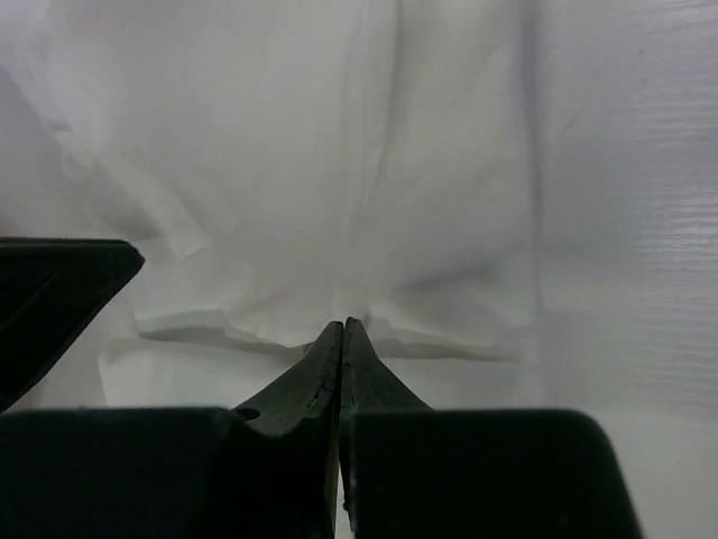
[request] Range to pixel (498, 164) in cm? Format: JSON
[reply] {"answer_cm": 14.6}
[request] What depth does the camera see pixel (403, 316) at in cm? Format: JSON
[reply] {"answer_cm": 19.4}
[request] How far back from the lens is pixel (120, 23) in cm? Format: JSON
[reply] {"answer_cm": 18.8}
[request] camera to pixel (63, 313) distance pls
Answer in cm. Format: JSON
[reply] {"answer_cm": 18.3}
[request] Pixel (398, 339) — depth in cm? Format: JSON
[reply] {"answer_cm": 20.2}
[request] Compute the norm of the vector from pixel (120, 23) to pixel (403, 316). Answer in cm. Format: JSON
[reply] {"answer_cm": 17.5}
